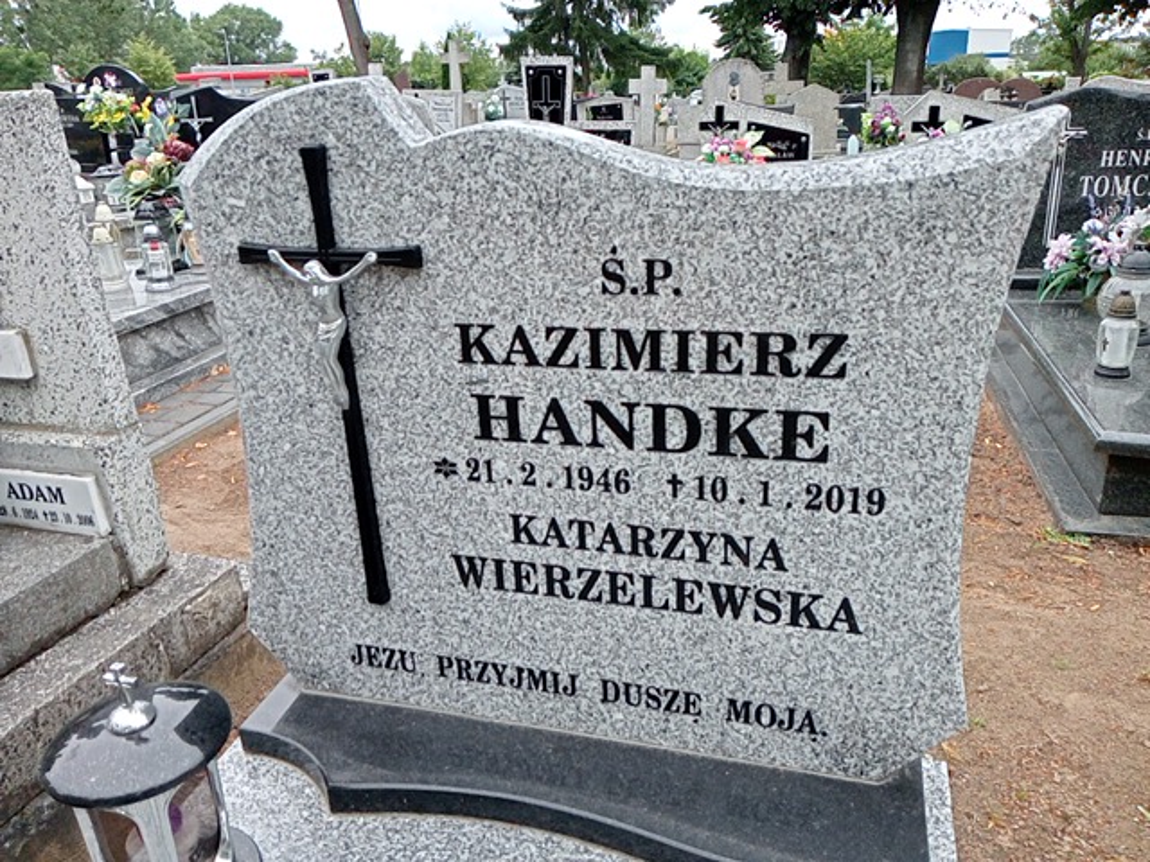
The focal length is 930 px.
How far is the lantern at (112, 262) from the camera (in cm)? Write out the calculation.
Edge pixels: (98, 223), (119, 291)
Actual size: about 31.0 cm
Apparent size = sqrt((119 - 98)^2 + (291 - 223)^2) = 71 px
Depth = focal length * actual size / apparent size = 930 * 31.0 / 71 = 406.1 cm
